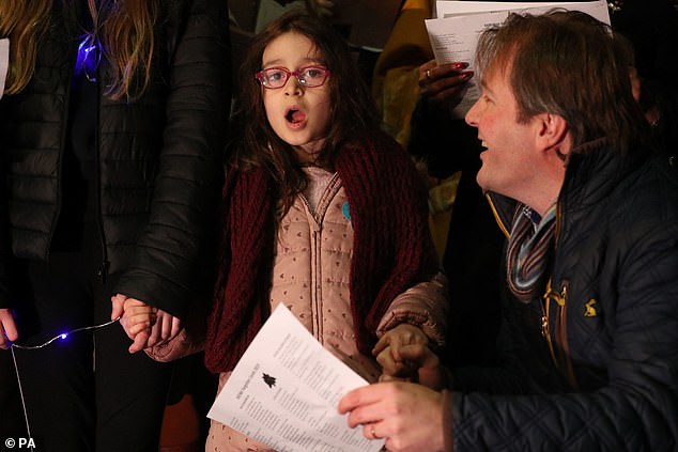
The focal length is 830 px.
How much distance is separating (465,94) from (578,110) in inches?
29.0

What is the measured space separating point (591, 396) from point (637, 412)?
81 mm

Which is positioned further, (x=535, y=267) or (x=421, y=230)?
(x=421, y=230)

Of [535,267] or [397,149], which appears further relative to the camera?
[397,149]

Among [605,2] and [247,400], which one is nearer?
[247,400]

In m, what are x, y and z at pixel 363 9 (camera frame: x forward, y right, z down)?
(3.00, 0.09, -0.79)

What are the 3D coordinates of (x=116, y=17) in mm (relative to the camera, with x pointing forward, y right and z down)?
(2133, -576, -538)

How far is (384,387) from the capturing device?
1503 mm

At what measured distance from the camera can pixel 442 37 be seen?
2299mm

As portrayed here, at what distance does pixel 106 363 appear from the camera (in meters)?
2.17

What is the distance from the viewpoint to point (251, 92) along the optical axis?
2223 mm

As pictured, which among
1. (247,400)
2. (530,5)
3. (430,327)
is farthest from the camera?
(530,5)

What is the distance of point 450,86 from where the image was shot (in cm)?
237

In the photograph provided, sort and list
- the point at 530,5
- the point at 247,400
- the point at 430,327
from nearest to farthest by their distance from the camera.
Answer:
the point at 247,400 → the point at 430,327 → the point at 530,5

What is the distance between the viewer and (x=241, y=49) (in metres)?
2.51

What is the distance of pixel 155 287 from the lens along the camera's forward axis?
2.00 metres

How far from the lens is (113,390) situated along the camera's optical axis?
2170 millimetres

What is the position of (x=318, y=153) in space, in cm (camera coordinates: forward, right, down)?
(218, -5, -19)

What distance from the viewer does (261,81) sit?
84.7 inches

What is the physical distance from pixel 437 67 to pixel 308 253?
0.71m

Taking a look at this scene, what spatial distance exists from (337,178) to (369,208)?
142 millimetres

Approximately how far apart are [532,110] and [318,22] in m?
0.74

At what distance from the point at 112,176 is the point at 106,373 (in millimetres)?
522
